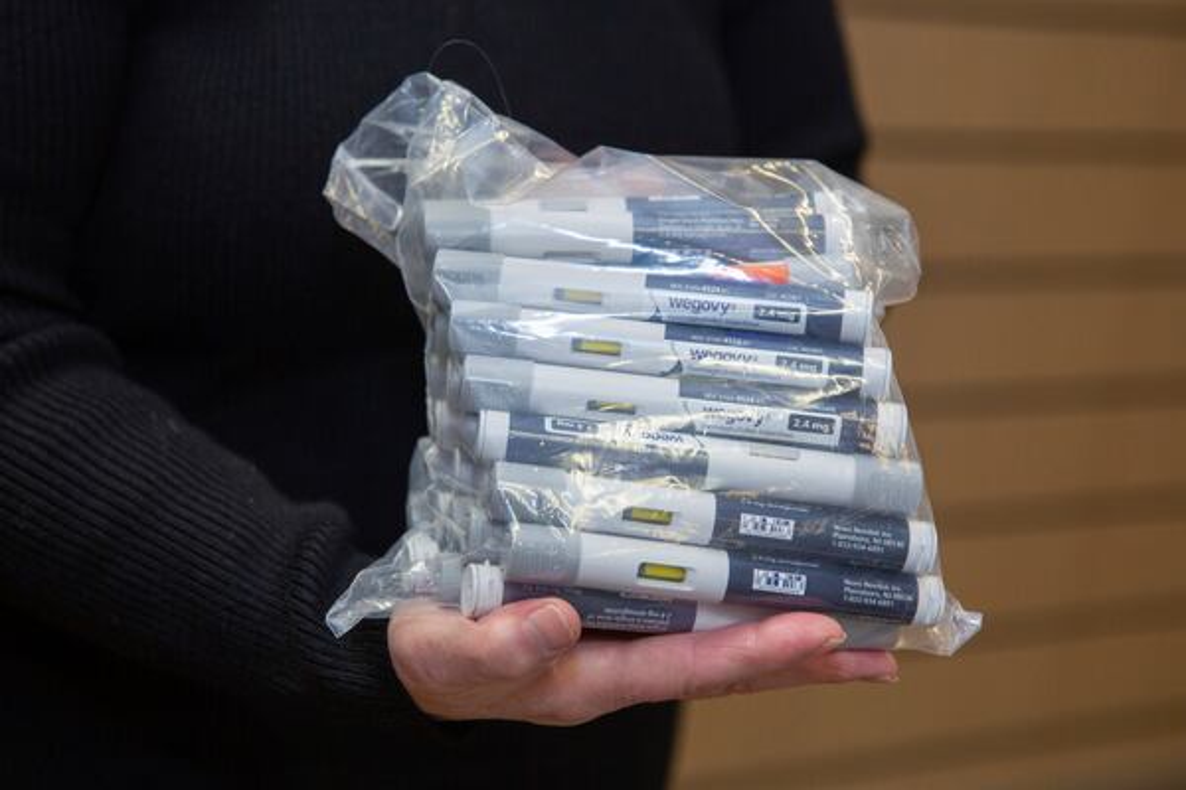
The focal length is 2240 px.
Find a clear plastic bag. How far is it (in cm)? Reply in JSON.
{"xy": [647, 384], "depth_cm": 63.9}
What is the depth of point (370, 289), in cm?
77.1
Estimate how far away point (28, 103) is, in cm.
69.7
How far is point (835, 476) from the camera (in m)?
0.63
